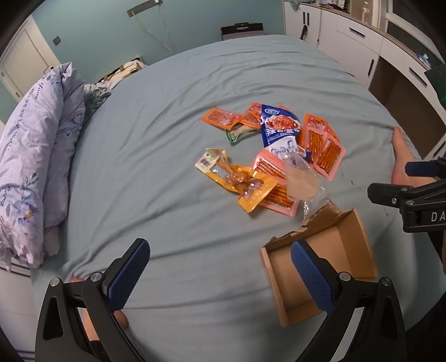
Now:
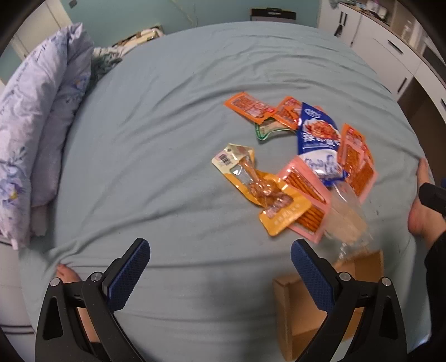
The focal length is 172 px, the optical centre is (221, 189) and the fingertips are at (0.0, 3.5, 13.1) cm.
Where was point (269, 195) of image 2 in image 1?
[242, 182]
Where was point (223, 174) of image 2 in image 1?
[204, 174]
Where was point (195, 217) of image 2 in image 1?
[187, 211]
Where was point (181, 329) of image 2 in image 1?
[186, 313]
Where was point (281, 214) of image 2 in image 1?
[254, 195]
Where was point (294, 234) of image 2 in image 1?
[272, 212]
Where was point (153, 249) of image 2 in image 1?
[154, 246]
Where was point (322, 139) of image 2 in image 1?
[282, 130]
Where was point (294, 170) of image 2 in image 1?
[262, 160]
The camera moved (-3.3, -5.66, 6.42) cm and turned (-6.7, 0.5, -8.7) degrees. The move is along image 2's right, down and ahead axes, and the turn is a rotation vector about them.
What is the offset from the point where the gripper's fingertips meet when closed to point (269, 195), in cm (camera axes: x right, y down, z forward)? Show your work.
Match in image 1: (242, 182)
Lens distortion: small
Without the rotation = (242, 182) rotated by (6.7, -0.5, 8.7) degrees = (243, 165)
Shift in y = 165 - 195 = -30 px
Pixels from centre = 165 - 189 = -24 px
Depth = (focal length × move down - pixels from centre × move ahead) / shift = (172 × (-5.66) - (-24) × 6.42) / (-30) = (-973.52 - (-154.08)) / (-30) = -819.44 / (-30) = 27.3 cm
Right of the camera ≈ 7.8 cm
Down from the camera ≈ 1.0 cm
Offset = (right, down, depth) - fingertips = (7.8, 1.0, 27.3) - (0.0, 3.5, 13.1) = (7.8, -2.5, 14.2) cm
Would closing now pinch that exact spot? no
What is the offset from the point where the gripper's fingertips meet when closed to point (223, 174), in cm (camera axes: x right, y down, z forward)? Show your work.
Match in image 1: (204, 174)
Lens distortion: small
Without the rotation = (204, 174) rotated by (6.7, -0.5, 8.7) degrees = (206, 151)
Shift in y = 151 - 174 = -23 px
Pixels from centre = 151 - 189 = -38 px
Depth = (focal length × move down - pixels from centre × move ahead) / shift = (172 × (-5.66) - (-38) × 6.42) / (-23) = (-973.52 - (-243.96)) / (-23) = -729.56 / (-23) = 31.7 cm
Right of the camera = (x - centre x) × depth / focal length = (223 - 221) × 31.7 / 172 = 0.4 cm
Down from the camera = (y - centre y) × depth / focal length = (174 - 189) × 31.7 / 172 = -2.8 cm
Offset = (right, down, depth) - fingertips = (0.4, -2.8, 31.7) - (0.0, 3.5, 13.1) = (0.4, -6.3, 18.6) cm
Would closing now pinch that exact spot? no
